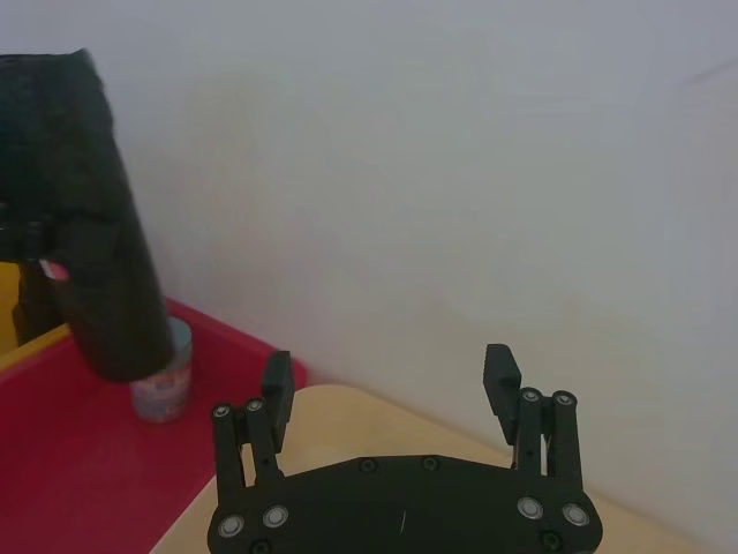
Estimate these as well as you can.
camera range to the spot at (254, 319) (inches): 16.1
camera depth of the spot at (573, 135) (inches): 10.0
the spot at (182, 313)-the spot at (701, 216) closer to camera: spot at (701, 216)
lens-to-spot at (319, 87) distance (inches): 11.8
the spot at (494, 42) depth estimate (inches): 9.9
